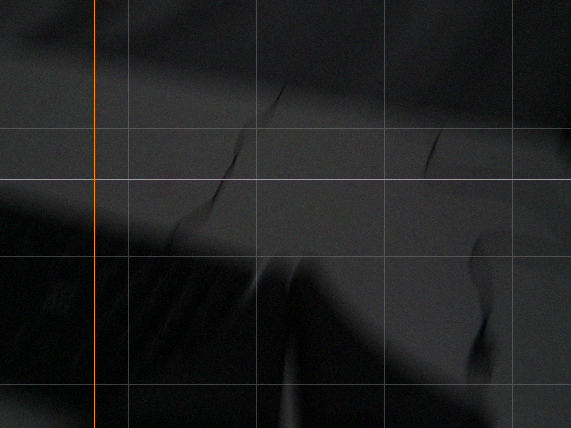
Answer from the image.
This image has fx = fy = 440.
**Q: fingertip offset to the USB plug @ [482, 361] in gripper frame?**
139 mm right, then 146 mm down, then 150 mm forward

